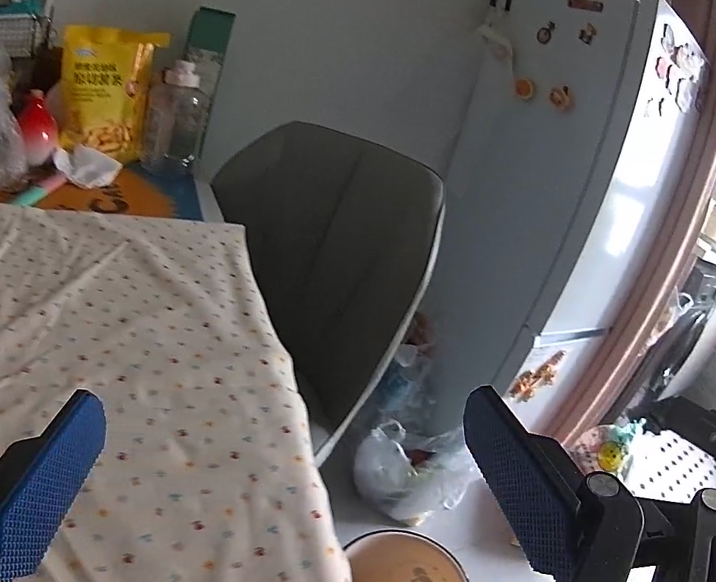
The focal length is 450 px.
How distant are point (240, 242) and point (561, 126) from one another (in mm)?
805

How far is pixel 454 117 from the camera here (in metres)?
1.253

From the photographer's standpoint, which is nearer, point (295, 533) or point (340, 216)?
point (295, 533)

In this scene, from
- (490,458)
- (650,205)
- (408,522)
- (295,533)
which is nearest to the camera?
(490,458)

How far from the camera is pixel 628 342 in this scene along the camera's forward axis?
1228 mm

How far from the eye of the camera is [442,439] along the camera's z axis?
3.850ft

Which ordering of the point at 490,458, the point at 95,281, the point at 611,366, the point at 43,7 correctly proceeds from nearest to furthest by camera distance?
the point at 490,458
the point at 95,281
the point at 43,7
the point at 611,366

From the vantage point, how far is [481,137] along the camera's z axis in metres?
1.190

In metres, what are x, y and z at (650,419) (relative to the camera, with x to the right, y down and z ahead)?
(1.539, 0.670, 1.917)

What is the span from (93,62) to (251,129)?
46.4 cm

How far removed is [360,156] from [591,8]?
708 millimetres

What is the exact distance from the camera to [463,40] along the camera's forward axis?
1.131 m

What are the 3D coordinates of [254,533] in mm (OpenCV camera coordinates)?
(-66, 174, 282)

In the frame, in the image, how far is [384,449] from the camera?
1.088 meters

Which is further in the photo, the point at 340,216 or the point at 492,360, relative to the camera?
the point at 492,360

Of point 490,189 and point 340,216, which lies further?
point 490,189

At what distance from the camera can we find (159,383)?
0.372m

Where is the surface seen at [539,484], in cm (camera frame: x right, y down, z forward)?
(3.8, 3.9, 8.0)

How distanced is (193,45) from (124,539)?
0.949m

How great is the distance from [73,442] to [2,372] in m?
0.324

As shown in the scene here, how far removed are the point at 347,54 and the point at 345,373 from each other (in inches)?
31.00

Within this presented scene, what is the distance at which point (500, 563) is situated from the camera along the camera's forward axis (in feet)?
3.624

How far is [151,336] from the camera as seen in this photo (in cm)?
41.8
